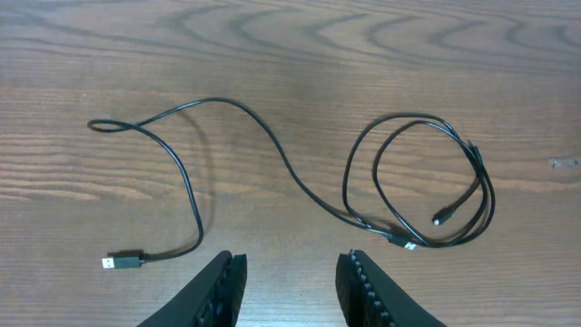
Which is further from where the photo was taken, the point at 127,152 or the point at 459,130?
the point at 459,130

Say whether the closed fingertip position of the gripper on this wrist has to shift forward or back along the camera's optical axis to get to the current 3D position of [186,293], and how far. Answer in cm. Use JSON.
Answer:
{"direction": "back", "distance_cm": 3.1}

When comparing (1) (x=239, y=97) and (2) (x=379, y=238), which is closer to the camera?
(2) (x=379, y=238)

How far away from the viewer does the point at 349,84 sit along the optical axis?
1.385 ft

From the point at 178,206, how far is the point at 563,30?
0.672 metres

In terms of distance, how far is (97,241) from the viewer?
1.095ft

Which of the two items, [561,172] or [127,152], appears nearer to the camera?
[127,152]

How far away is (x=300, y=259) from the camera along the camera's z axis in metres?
0.353

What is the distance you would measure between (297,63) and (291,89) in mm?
43

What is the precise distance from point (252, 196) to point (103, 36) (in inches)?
11.88

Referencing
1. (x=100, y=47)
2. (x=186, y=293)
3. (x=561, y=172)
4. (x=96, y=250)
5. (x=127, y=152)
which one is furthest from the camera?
(x=561, y=172)

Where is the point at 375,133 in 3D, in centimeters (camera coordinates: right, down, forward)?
(11.4, -4.1, 40.7)

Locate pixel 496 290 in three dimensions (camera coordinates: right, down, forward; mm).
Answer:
(257, 160, 370)

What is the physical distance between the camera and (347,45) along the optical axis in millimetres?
439

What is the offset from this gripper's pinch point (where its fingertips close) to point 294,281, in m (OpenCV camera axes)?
(0.003, 0.104, 0.251)

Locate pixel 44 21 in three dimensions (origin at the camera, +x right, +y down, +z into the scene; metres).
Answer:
(-0.337, -0.193, 0.395)

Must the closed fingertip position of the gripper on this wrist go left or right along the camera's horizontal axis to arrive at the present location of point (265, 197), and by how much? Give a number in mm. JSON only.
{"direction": "left", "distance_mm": 33}

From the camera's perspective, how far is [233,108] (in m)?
0.393

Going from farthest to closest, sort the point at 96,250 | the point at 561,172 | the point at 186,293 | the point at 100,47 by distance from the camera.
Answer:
the point at 561,172 → the point at 100,47 → the point at 96,250 → the point at 186,293

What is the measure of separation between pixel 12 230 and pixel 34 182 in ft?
0.184

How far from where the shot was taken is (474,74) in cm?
45.2

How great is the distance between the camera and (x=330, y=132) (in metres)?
0.400

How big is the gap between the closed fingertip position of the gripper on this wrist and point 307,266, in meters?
0.272

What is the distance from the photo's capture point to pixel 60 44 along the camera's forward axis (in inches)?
15.32

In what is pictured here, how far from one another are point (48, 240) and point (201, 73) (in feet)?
0.879

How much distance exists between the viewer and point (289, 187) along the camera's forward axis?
1.227ft

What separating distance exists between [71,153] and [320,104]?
1.047ft
